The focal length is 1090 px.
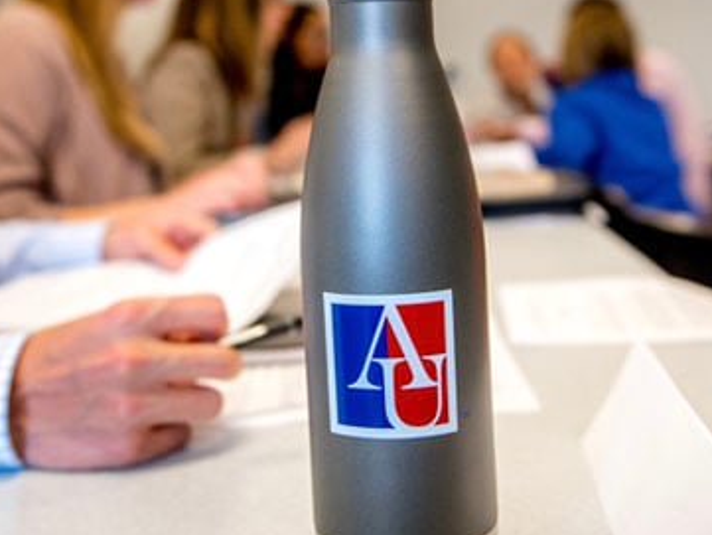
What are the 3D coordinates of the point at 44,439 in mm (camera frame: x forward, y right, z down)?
(595, -168, 91)

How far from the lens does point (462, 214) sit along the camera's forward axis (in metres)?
0.37

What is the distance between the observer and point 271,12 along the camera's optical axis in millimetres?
2302

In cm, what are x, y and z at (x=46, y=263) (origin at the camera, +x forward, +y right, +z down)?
(116, -33, -1)

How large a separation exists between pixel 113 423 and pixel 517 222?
0.82m

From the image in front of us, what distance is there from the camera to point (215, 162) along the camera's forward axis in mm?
2242

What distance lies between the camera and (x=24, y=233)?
46.7 inches

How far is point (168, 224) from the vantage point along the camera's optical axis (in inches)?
44.1

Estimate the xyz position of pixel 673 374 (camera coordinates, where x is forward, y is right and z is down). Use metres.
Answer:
(0.69, 0.20, 0.06)

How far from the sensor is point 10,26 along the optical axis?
63.3 inches

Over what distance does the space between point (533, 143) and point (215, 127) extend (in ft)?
4.84

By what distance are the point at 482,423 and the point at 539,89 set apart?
3486 millimetres

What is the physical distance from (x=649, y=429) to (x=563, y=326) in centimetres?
31

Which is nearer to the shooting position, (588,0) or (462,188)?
(462,188)

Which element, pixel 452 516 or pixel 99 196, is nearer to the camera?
pixel 452 516

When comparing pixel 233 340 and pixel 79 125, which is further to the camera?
pixel 79 125

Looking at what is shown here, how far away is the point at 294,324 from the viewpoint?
75cm

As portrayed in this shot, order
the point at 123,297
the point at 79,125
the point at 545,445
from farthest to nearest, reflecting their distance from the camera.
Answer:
the point at 79,125
the point at 123,297
the point at 545,445

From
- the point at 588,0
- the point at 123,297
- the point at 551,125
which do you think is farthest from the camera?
the point at 551,125

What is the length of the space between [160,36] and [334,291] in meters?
2.06

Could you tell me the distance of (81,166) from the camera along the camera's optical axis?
1655mm

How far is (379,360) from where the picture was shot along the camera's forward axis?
1.23 ft

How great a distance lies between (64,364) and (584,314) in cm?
41
